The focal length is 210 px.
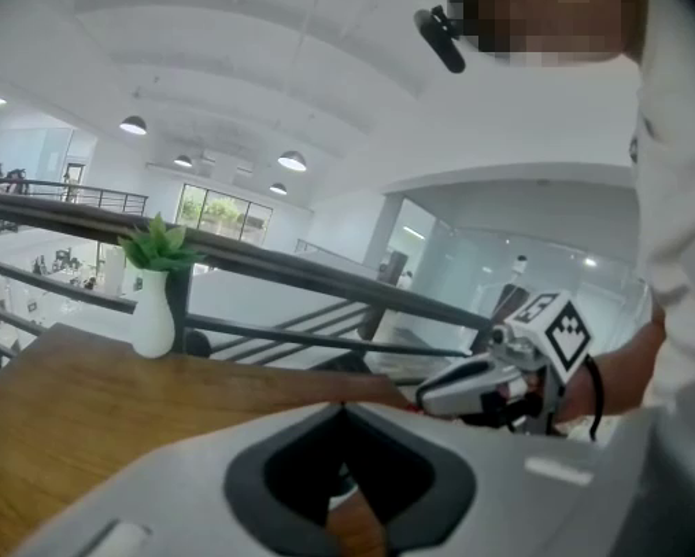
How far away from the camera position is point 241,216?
580.9cm

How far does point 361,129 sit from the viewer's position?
3.755 m

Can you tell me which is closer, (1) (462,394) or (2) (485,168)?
(1) (462,394)

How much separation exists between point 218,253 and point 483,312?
3.811 m

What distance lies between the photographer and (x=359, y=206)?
13.575ft

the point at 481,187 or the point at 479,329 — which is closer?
the point at 479,329

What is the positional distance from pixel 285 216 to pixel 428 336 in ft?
16.661

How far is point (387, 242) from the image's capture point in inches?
142.67

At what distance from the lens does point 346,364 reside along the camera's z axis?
2.368m

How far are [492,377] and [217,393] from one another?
1.578 feet

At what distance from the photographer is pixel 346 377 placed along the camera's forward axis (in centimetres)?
60.2

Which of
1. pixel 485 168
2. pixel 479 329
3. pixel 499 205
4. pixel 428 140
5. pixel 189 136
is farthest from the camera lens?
pixel 189 136

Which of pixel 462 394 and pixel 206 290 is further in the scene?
pixel 206 290

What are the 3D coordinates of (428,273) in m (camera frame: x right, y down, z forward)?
(1.690, -0.117, 4.221)

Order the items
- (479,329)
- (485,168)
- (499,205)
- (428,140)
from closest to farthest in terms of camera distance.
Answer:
(479,329) < (485,168) < (428,140) < (499,205)

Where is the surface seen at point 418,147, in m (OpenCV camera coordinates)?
(0.943, -1.732, 2.474)

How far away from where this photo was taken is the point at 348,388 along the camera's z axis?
549 mm

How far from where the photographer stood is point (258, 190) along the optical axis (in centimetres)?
572.6

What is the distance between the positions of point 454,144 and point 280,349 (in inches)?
115.34

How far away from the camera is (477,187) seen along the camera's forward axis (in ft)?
11.212

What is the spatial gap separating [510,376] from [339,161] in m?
5.992

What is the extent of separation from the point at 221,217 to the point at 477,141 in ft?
21.161

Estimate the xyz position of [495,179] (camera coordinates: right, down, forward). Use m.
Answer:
(1.358, -0.937, 1.628)
